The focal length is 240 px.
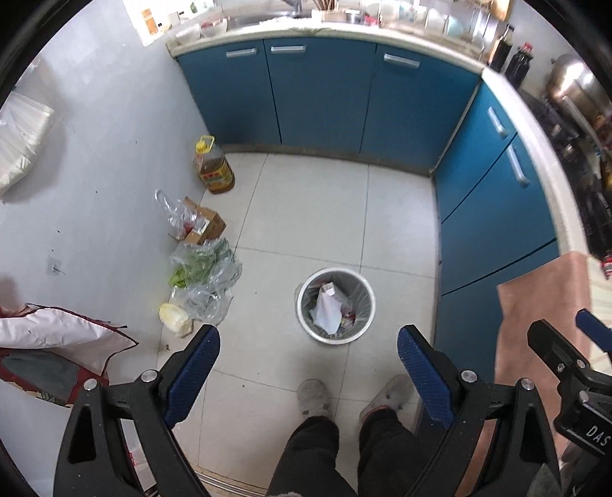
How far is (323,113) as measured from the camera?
929 mm

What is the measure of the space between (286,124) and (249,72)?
33.3 cm

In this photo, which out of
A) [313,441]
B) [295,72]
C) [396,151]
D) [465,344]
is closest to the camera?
[313,441]

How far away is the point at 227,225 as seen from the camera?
113.9cm

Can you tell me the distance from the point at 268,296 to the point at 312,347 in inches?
11.41

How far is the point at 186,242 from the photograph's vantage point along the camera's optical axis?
3.079ft

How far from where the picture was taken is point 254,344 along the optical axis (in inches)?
36.57

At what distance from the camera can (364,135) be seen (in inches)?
39.59

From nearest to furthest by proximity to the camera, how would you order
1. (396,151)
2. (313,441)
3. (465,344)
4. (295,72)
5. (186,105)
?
(313,441)
(465,344)
(295,72)
(186,105)
(396,151)

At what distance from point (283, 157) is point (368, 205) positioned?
552 millimetres

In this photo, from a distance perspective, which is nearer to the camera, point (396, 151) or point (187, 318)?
point (187, 318)

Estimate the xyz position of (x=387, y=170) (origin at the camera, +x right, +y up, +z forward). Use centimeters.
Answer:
(45.4, 43.8, 121.6)

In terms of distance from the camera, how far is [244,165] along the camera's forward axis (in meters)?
1.273

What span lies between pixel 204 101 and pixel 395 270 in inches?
48.13

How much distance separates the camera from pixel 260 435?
2.533ft

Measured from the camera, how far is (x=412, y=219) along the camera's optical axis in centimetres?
110.2

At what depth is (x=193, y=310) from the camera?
3.028 feet

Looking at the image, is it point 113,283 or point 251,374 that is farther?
point 251,374

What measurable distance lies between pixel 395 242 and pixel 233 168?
0.976m

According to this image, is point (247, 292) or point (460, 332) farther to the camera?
point (247, 292)

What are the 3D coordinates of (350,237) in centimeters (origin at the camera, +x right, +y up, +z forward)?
(20.8, 5.0, 108.1)

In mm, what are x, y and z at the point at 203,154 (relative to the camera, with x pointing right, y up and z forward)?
(-483, 447, 975)

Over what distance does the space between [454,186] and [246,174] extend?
1.058 meters
